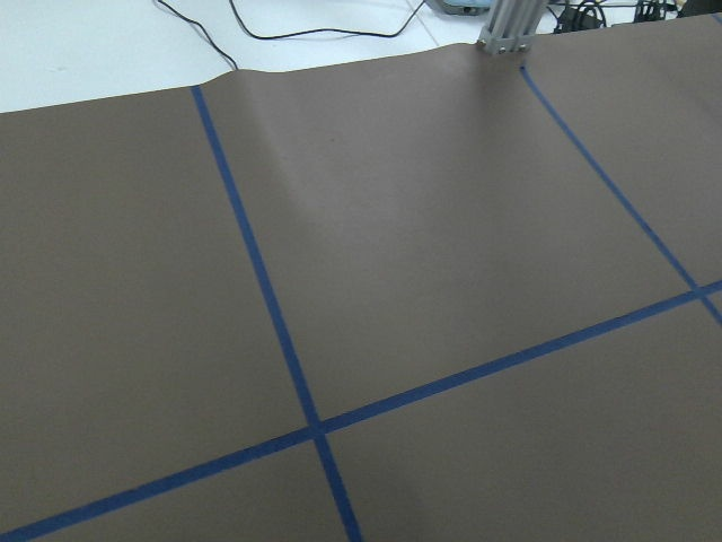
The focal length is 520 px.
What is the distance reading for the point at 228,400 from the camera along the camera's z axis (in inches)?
15.88

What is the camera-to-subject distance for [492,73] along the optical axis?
0.656 m

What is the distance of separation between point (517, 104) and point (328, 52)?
1.064ft

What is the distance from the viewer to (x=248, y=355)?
0.424 meters

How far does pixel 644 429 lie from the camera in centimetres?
43.4

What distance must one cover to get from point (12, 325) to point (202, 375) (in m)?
0.155

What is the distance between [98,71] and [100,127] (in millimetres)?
249

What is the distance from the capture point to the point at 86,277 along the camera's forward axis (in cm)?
44.1

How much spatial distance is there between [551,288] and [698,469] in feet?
0.615

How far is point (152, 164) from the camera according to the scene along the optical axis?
51.2 centimetres

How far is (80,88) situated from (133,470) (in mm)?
548

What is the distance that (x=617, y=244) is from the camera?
1.761 feet

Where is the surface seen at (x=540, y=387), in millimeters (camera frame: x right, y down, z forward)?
(151, 96, 443)

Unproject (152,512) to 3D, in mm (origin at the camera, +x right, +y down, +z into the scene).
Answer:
(-142, 162, 357)

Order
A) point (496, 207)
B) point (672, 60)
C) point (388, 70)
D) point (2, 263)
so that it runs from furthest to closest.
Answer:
point (672, 60) > point (388, 70) > point (496, 207) > point (2, 263)

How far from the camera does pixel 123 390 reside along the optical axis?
1.303 feet

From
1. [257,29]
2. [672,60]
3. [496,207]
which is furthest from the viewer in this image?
[257,29]

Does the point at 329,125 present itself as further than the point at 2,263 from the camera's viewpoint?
Yes

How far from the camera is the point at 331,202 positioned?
0.517m

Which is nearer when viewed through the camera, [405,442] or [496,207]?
[405,442]

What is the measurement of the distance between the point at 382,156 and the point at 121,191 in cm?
26.1

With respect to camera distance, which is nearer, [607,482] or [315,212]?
[607,482]

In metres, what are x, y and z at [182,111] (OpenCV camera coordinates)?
(-0.189, -0.172, 0.554)
